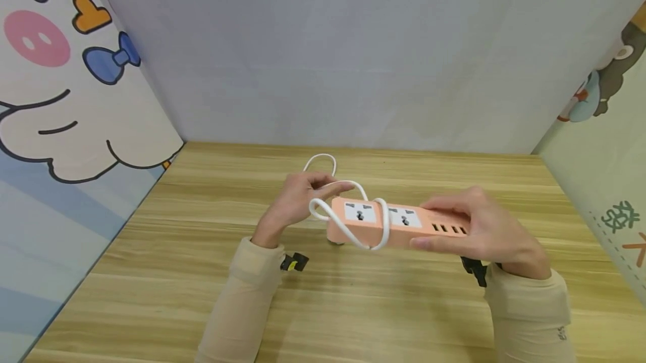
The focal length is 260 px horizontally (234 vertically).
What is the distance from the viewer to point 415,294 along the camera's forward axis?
468mm

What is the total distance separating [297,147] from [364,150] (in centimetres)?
20.2

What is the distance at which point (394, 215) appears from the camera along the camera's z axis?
0.925 feet

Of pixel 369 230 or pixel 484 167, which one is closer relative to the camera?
pixel 369 230

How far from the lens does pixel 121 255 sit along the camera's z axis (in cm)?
52.4

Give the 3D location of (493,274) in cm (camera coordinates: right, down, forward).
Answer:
(19.9, 12.2, 30.8)

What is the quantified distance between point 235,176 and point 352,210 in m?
0.474

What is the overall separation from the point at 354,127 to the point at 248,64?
12.61 inches

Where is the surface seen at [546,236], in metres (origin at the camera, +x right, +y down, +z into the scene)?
(0.454, 0.123, 0.533)

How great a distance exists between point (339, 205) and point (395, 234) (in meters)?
0.069

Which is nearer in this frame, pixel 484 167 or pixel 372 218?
pixel 372 218

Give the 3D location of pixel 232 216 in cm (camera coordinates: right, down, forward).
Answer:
(-21.6, 8.6, 58.6)

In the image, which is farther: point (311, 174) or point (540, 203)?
point (540, 203)

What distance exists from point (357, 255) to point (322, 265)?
0.244 feet

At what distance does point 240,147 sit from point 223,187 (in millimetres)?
174

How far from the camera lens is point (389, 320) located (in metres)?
0.434

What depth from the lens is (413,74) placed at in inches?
23.91

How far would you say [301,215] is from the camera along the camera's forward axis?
0.362 meters

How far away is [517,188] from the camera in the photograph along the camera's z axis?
1.983 feet

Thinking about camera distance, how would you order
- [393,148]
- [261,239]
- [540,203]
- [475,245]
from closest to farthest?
1. [475,245]
2. [261,239]
3. [540,203]
4. [393,148]

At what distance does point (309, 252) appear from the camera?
1.714ft

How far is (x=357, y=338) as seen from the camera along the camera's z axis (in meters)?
0.413

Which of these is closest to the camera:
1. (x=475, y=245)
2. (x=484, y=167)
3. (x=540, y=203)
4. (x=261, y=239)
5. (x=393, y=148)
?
(x=475, y=245)
